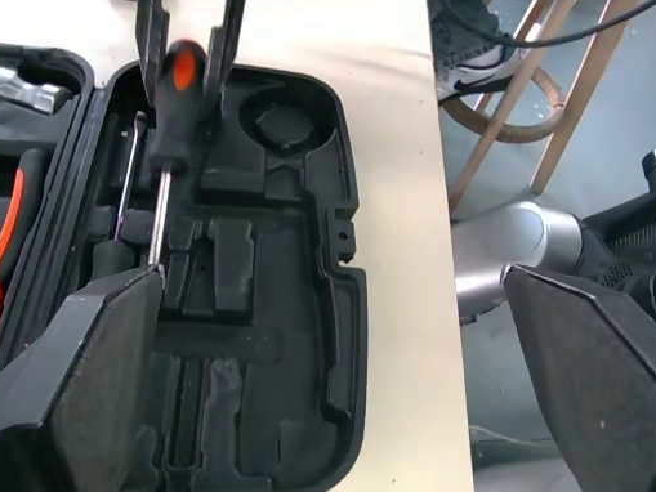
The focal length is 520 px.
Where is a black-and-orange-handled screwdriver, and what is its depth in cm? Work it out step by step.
Location: (181, 97)
Edge pixels: (146, 149), (192, 156)
Size in pixels = √((192 - 146)² + (156 - 149)²) = 47 px
True size ≈ 2.1 cm
Depth = focal length × true size / size in pixels = 520 × 2.1 / 47 = 23.2 cm
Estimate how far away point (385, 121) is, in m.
0.312
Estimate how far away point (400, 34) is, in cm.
36.0
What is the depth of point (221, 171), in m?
0.255
